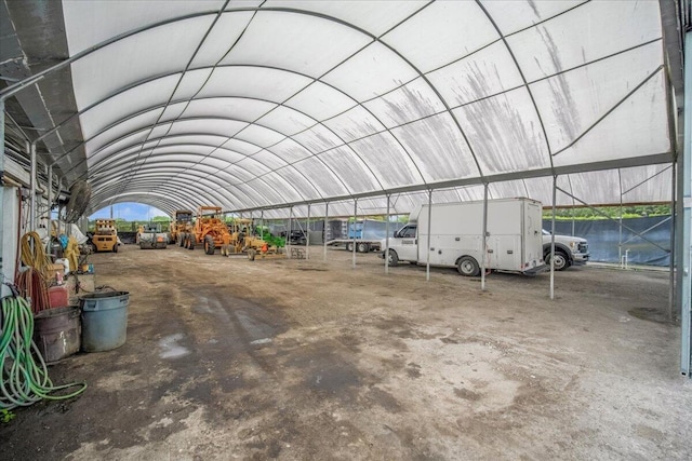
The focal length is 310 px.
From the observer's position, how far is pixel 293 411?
2852 mm

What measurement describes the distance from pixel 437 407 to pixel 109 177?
79.6ft

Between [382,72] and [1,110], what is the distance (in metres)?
7.11

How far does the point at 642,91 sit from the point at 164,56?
30.9 feet

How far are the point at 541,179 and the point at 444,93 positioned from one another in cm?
623

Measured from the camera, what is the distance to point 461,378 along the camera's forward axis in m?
3.56

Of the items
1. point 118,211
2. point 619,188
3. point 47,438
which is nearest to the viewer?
point 47,438

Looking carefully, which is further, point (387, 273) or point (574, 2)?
point (387, 273)

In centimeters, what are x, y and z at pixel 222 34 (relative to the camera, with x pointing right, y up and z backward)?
(-243, 387, -610)

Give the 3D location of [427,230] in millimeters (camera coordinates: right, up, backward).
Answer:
(3292, 0, -12516)

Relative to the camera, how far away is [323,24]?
259 inches

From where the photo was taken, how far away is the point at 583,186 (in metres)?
11.2

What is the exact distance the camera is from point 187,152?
1772 centimetres

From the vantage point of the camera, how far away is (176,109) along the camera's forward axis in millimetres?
10078

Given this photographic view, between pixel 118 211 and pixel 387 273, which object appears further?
pixel 118 211

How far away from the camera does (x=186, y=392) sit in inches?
125

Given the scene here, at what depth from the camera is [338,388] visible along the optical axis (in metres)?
3.30

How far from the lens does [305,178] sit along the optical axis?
653 inches

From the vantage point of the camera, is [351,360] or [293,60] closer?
[351,360]

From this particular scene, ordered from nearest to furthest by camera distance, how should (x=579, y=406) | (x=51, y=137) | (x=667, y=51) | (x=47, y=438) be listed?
(x=47, y=438) → (x=579, y=406) → (x=667, y=51) → (x=51, y=137)

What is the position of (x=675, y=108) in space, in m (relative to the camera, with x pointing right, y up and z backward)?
(5.59, 2.07, -5.27)

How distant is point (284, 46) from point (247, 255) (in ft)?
44.9

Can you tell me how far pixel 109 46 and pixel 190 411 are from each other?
552cm
